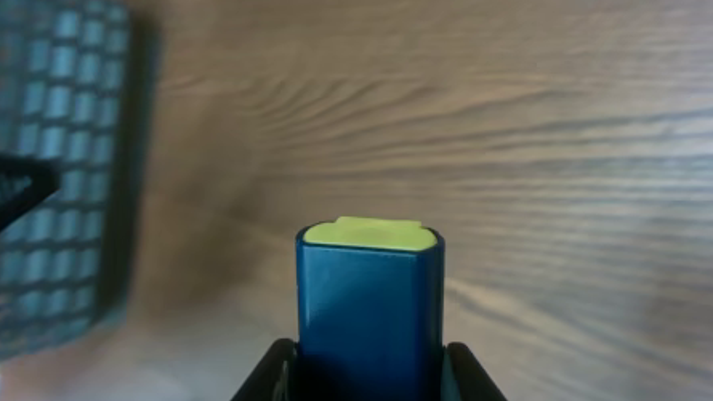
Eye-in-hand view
Find the real distance, not the image one, between the point at (132, 71) and the point at (635, 151). approximately 46.3 cm
How much extra distance from the camera does the point at (40, 127) have compared with the point at (641, 93)? approximately 19.5 cm
Identify whichever of the point at (627, 279) and the point at (132, 71) lies farther from the camera. the point at (132, 71)
Determine whether the point at (635, 151) is positioned farther from the camera than the point at (84, 23). no
Using depth, how far is the point at (627, 279) from the point at (641, 93)? approximately 9.5 cm
How far is the point at (430, 361) from me, looking through this camera? approximately 8.5 cm
